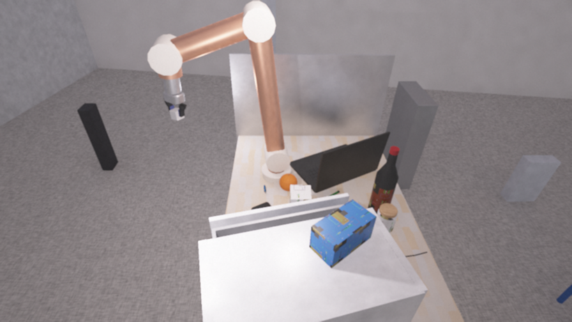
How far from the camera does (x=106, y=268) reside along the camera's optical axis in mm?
1666

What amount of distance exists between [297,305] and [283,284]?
1.85 inches

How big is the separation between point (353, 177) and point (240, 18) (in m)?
0.780

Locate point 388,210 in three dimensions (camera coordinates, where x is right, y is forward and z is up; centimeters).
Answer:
(35.8, 108.3, -17.3)

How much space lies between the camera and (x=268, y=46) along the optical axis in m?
1.008

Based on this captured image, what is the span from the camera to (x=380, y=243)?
0.662 meters

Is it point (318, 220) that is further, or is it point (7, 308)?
point (7, 308)

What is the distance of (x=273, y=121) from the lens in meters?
1.169

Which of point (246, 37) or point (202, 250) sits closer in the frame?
point (202, 250)

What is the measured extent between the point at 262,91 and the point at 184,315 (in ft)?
3.692

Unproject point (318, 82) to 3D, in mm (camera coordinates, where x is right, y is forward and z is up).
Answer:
(152, 1461, 369)

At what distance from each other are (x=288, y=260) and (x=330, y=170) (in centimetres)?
64.8

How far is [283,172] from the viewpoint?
1.335 meters

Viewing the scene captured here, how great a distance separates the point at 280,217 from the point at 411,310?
345mm

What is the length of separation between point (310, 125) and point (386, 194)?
0.631 metres

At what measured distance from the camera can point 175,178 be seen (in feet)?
7.445

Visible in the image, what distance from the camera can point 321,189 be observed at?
4.206 ft

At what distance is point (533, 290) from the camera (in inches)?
63.64

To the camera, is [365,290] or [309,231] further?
[309,231]

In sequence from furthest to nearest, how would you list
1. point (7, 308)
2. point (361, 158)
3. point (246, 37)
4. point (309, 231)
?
point (7, 308), point (361, 158), point (246, 37), point (309, 231)

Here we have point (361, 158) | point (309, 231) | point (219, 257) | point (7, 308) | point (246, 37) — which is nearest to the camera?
point (219, 257)

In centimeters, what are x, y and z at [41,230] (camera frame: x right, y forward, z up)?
(-147.0, 186.0, -42.0)

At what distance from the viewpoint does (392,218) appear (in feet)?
3.515
